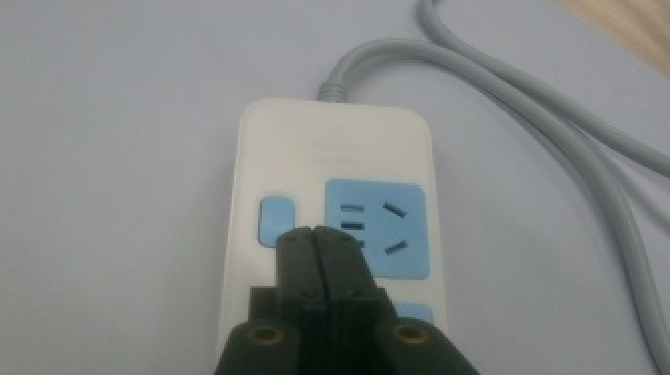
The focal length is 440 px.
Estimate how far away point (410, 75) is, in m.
0.209
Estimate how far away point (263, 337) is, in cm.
7.5
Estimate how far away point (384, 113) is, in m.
0.165
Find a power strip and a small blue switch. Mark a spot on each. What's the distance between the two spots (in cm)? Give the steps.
Power strip: pixel (331, 194), depth ~ 15.1 cm
Small blue switch: pixel (275, 220), depth ~ 14.6 cm
Difference in the image plane ~ 2.1 cm
Depth difference = 15.1 - 14.6 = 0.5 cm
Distance = sqrt(difference in the image plane**2 + depth difference**2) = sqrt(2.1**2 + 0.5**2) = 2.2 cm
